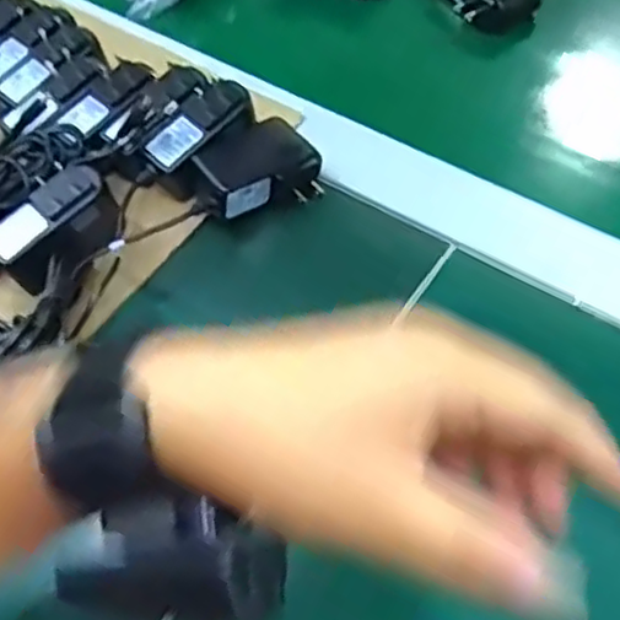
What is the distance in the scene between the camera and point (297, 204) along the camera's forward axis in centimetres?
46.9

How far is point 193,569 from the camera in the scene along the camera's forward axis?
233mm

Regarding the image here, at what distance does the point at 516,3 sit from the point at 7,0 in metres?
0.347

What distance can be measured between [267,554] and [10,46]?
1.390ft

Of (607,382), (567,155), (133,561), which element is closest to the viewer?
(133,561)

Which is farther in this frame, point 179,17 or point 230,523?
point 179,17

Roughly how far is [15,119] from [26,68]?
0.148ft

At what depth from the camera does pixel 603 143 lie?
1.411m

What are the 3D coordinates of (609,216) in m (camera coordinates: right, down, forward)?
(0.506, -0.158, 1.321)

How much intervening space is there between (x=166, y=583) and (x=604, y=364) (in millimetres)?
433

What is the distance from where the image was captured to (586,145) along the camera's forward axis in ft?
4.779

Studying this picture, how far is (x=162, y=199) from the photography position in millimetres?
499

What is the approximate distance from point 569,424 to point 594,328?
389mm

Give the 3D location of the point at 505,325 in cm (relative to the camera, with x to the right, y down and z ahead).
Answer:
(14.8, 1.2, 59.8)

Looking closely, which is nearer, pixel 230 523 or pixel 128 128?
pixel 230 523

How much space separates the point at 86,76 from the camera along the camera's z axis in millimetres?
495

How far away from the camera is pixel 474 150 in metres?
1.300

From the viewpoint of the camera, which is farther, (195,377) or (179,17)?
(179,17)

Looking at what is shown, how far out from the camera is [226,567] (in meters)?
0.228

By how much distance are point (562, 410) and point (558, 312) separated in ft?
1.298

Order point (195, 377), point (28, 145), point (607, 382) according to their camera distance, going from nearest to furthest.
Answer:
point (195, 377) → point (28, 145) → point (607, 382)

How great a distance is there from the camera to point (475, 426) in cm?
22.0

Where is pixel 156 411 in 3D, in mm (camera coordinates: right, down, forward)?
(-41, 27, 216)
